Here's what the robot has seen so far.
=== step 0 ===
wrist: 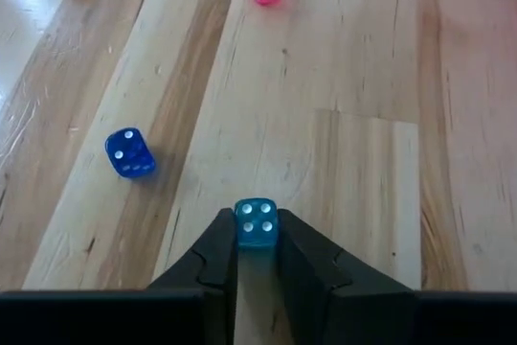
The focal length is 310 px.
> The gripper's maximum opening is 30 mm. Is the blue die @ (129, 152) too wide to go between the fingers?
No.
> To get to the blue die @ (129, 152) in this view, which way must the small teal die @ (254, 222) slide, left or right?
Left.
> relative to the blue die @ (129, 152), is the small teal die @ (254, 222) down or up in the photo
Down.
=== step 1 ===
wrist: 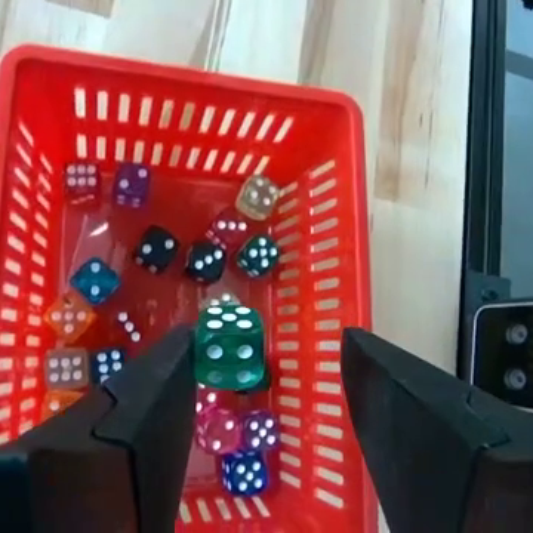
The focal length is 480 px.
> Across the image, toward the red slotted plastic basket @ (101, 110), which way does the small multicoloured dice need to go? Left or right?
Left.
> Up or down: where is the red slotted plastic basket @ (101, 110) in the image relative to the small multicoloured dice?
Up.
